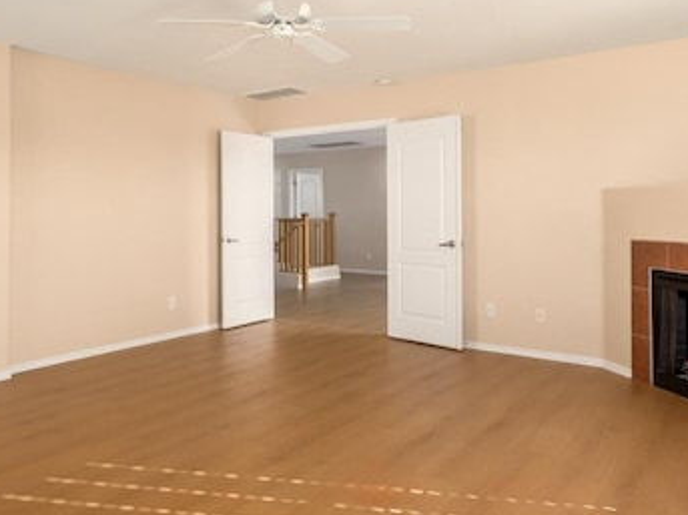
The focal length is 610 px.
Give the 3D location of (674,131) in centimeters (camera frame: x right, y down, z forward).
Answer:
(241, -95, 484)

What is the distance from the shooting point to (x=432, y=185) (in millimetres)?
5725

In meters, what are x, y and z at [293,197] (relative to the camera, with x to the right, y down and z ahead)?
(-1.09, -1.27, 12.72)

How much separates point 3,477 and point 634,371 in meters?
4.21

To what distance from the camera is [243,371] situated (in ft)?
15.6

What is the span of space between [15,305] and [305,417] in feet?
8.20

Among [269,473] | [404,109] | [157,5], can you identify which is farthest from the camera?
[404,109]

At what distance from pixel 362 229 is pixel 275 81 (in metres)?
6.47

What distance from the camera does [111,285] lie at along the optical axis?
5.28m

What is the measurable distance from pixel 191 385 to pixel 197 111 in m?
3.01

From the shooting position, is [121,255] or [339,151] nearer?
[121,255]

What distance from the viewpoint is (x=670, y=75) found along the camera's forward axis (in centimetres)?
481

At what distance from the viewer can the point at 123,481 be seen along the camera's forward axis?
279 centimetres

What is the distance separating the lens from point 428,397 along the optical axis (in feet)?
14.0

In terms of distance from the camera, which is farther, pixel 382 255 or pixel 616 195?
pixel 382 255

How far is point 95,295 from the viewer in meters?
5.14

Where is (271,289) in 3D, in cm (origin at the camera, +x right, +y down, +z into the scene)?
(-84, 35, 694)

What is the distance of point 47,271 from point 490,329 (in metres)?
3.84

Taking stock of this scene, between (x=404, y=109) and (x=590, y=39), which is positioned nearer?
(x=590, y=39)

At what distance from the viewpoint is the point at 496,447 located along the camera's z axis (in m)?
3.44

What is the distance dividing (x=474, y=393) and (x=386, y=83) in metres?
3.07

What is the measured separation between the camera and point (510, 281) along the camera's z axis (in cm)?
559

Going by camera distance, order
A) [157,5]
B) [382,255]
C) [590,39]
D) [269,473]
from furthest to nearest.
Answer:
[382,255] → [590,39] → [157,5] → [269,473]
